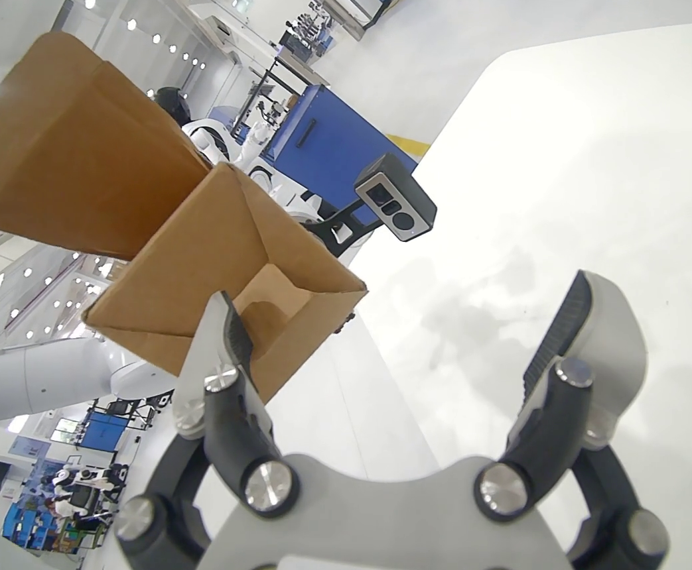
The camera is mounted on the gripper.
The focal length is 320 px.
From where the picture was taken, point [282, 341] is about 14.5 cm away.
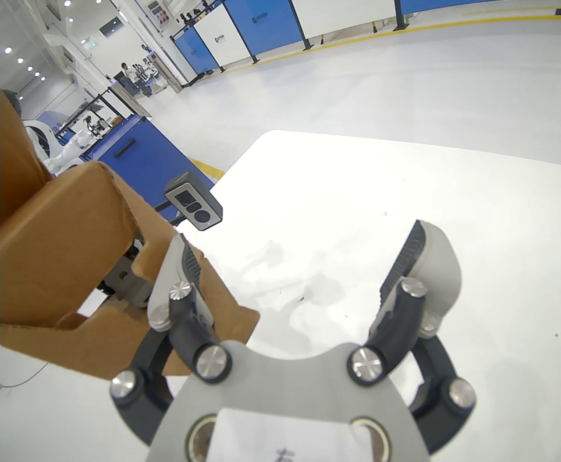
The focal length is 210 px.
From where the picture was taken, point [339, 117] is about 183.6 cm away.
